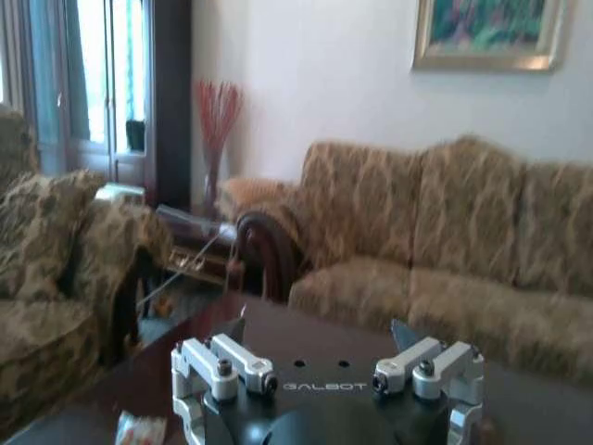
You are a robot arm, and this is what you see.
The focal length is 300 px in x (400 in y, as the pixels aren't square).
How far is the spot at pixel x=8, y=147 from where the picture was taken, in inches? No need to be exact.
51 inches

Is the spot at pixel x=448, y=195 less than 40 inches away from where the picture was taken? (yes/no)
No

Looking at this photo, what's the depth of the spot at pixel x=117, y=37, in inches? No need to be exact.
93 inches

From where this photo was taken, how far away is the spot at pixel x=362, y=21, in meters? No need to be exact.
2.14 meters

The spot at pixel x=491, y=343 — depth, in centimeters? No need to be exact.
114 centimeters

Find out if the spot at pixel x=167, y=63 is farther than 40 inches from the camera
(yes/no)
Yes

